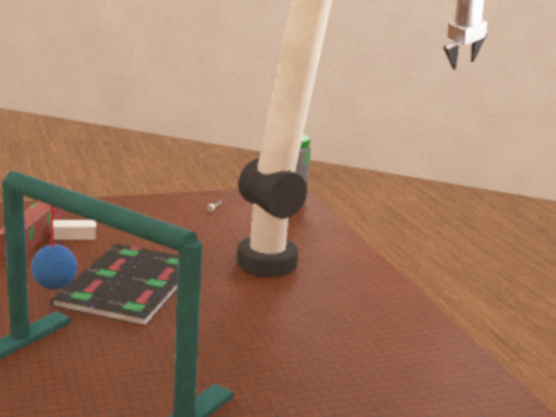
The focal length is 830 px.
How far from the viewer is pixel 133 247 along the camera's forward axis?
1.399 meters

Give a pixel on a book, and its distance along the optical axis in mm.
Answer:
(123,286), 1265 mm

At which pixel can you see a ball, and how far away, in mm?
(53, 266), 1002 mm

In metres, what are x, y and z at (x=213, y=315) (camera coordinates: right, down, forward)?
(-0.096, 0.159, 1.225)

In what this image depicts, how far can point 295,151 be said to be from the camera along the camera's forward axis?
4.321 ft

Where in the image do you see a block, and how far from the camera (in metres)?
(74, 229), 1.432 metres

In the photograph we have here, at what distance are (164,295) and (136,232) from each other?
35.2 centimetres

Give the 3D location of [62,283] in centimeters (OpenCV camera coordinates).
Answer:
(-26.7, 9.3, 101.4)

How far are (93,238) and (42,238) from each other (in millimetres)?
89

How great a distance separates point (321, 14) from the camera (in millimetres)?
1256

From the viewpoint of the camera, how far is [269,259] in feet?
4.415

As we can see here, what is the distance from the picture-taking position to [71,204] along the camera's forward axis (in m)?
0.959

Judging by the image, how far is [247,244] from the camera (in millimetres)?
1390

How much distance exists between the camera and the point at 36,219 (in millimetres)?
1395

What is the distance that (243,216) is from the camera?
1.600 metres

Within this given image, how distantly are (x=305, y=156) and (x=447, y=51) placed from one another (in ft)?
1.085
